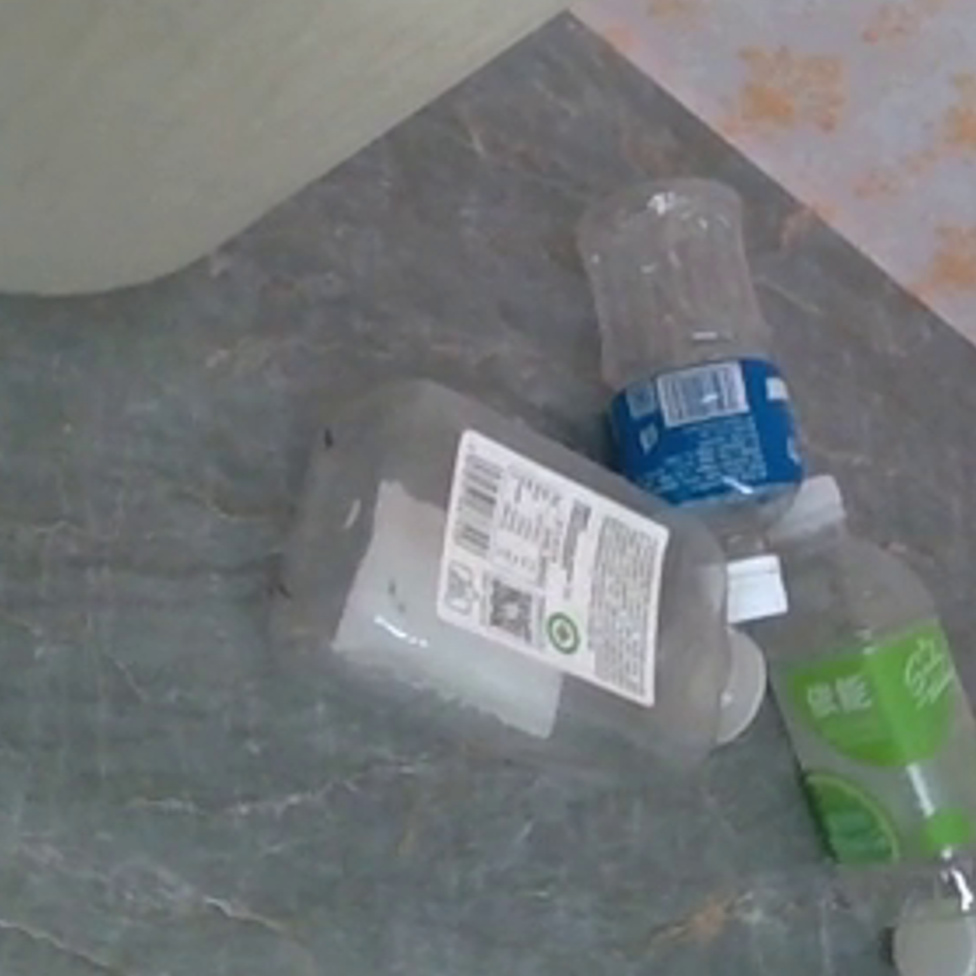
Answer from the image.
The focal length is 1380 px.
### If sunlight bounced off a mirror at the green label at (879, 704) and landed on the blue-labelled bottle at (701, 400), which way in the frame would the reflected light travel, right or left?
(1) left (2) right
1

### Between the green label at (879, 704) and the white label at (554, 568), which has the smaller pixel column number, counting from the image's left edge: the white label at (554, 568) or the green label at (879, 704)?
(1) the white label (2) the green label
1

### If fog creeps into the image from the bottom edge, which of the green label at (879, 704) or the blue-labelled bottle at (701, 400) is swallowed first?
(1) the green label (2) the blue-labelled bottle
1

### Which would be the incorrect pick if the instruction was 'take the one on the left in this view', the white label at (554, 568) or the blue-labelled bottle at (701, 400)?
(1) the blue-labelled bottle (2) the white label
1

